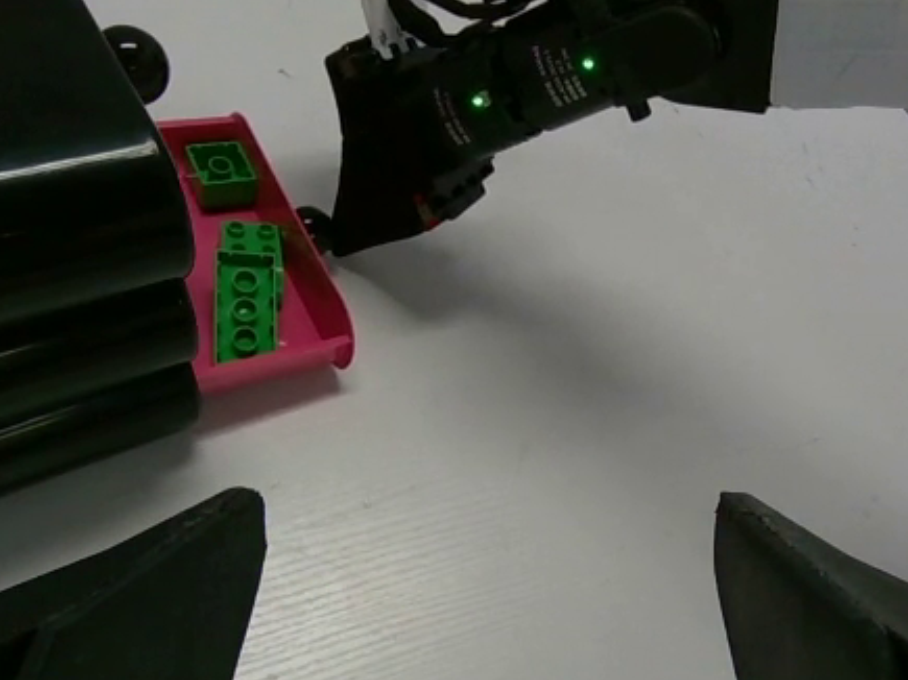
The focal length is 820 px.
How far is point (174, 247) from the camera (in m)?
0.29
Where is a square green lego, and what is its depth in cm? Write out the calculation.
Pixel: (226, 178)
Edges: (194, 179), (252, 171)
Apparent size = sqrt((252 - 194)^2 + (179 - 171)^2) = 59 px
Physical size: about 3.4 cm
Depth = focal length * physical size / apparent size = 820 * 3.4 / 59 = 47.3 cm
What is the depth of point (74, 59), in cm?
28.0
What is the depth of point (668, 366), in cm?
53.8
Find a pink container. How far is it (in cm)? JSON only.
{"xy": [314, 324], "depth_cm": 46.6}
